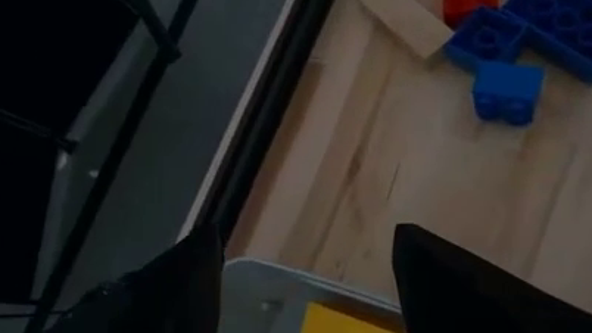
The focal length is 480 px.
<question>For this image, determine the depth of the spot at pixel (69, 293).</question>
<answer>147.5 cm.</answer>
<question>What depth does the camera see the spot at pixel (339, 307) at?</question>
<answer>26.1 cm.</answer>
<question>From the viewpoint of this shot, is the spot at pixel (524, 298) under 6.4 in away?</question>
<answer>Yes.</answer>
